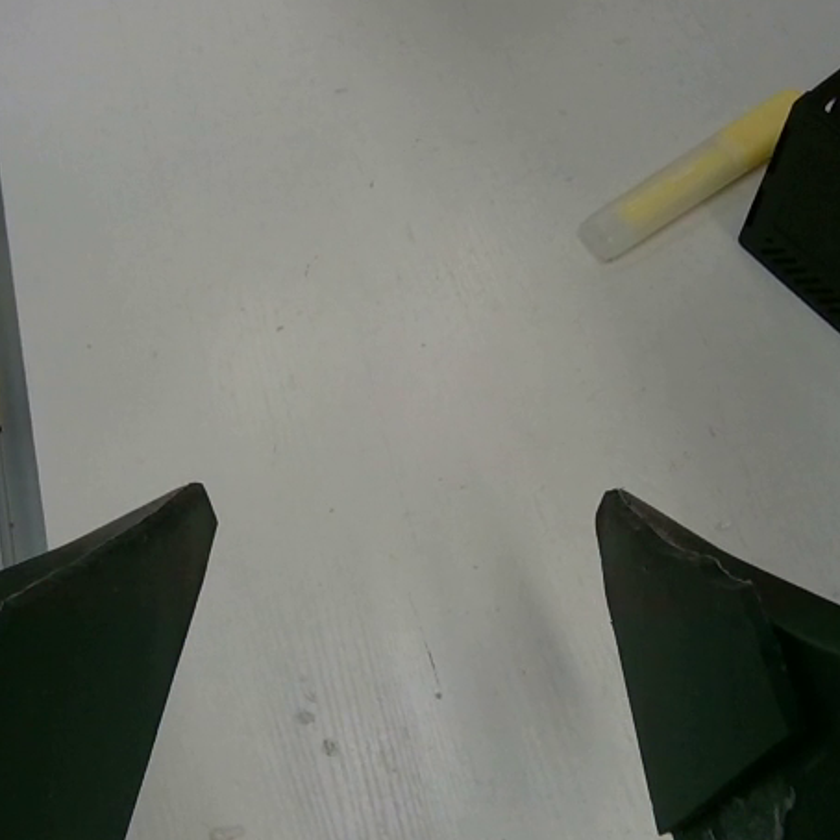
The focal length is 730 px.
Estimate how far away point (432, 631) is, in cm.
29.5
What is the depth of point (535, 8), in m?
0.39
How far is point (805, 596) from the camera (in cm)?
9.3
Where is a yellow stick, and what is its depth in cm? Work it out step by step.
Location: (692, 174)
Edges: (682, 154), (709, 196)
Apparent span = sqrt((709 - 682)^2 + (196 - 154)^2) = 50 px
Physical span ≈ 2.3 cm
Distance from the camera = focal length * physical span / apparent span = 730 * 2.3 / 50 = 33.6 cm
